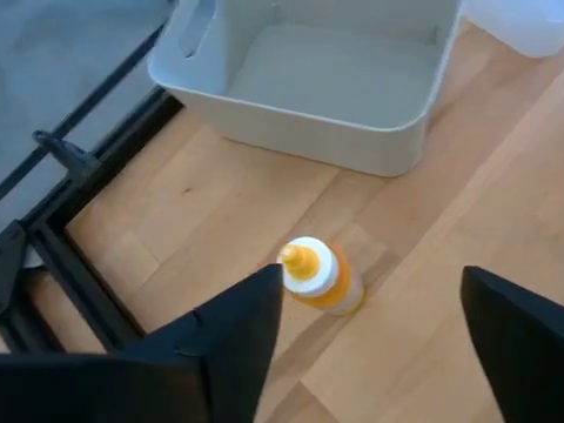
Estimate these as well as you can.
> Exercise: find the lateral displacement from the fingertips to the white bin at <307, 75>. (Unit: cm)
left by 3.6
> Robot, how far forward along the gripper's pointing direction is the small orange bottle at <323, 283> from your fingertips (cm)? Digits only.
5.7
> Left of the end effector or right of it, where's the small orange bottle at <323, 283>?
left
> From the hand camera, give the white bin at <307, 75>'s vertical offset from the gripper centerline. (Unit: cm)
up by 5.7
> How far is the white bin at <307, 75> beyond where the jaws currently end, along the gripper axis (cm)? Digits only.
25.3
> Looking through the wrist camera, do I go up or down to face the small orange bottle at <323, 283> head-on?
down
